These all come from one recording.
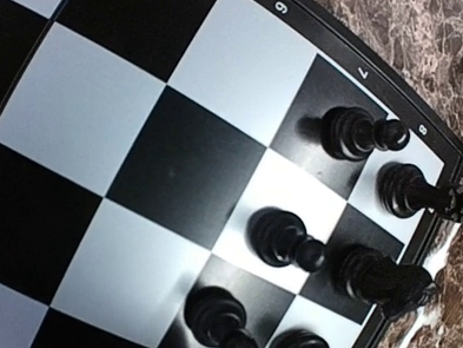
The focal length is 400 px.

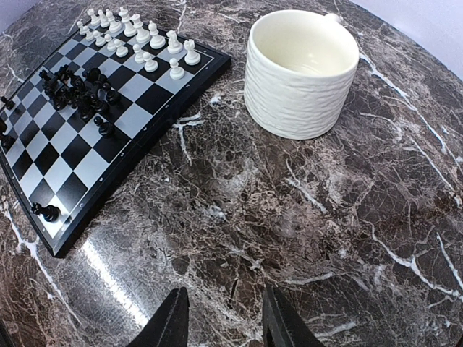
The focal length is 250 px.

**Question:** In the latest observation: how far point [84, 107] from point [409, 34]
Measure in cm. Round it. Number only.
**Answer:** 52

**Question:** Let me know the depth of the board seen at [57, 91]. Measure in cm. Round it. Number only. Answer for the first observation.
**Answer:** 9

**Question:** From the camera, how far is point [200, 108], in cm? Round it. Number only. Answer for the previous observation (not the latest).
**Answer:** 10

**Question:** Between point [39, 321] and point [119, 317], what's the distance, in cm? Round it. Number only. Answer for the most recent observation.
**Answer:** 11

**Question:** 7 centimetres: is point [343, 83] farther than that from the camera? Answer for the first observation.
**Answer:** Yes.

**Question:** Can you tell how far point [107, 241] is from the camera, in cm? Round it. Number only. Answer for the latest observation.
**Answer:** 21

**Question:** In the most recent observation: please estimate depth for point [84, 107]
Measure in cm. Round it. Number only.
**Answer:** 24

